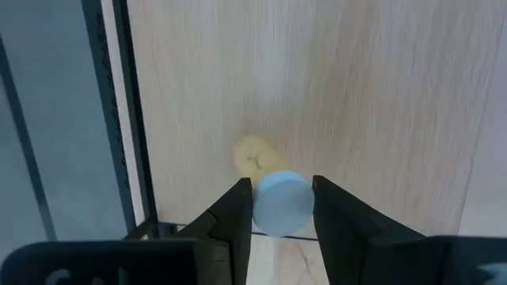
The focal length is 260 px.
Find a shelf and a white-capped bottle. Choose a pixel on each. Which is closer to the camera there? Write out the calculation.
Shelf: at (333, 88), depth ≈ 14.4 cm
White-capped bottle: at (281, 201), depth ≈ 9.7 cm
Compare the depths: 9.7 < 14.4
Closer to the camera: white-capped bottle
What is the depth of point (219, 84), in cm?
15.7
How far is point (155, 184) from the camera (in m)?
0.186
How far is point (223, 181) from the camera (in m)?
0.174
